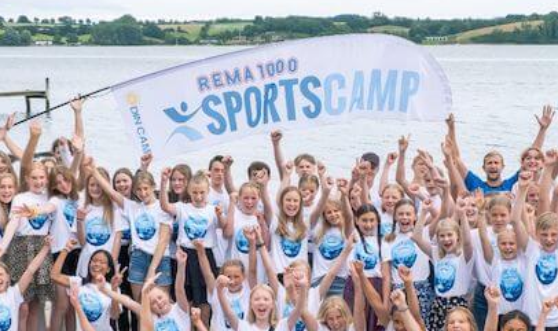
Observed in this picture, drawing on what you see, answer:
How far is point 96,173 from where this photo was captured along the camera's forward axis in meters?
8.33

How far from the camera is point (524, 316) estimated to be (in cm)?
642

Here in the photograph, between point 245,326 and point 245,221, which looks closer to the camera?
point 245,326

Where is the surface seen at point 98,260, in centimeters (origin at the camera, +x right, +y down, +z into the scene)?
(-154, 81, 750)

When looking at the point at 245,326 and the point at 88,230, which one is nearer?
the point at 245,326

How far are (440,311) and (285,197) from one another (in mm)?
1710

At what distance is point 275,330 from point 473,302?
175 centimetres

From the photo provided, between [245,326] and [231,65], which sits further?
[231,65]

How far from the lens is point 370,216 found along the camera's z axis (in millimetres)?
7767

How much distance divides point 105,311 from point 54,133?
33.0m

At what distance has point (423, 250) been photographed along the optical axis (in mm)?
7606

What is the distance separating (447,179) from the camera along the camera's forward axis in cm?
877

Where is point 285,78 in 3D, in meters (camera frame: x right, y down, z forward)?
(0.07, -0.93, 9.51)

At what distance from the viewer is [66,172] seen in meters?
8.46

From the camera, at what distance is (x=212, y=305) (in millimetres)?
7692

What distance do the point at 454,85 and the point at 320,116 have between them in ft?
183

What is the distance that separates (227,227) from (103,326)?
1.49 m

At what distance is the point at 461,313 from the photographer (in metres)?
6.43

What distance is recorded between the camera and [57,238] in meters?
8.29

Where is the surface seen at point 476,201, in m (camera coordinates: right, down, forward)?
(1.78, 0.32, 7.87)

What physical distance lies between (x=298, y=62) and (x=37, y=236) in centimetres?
330
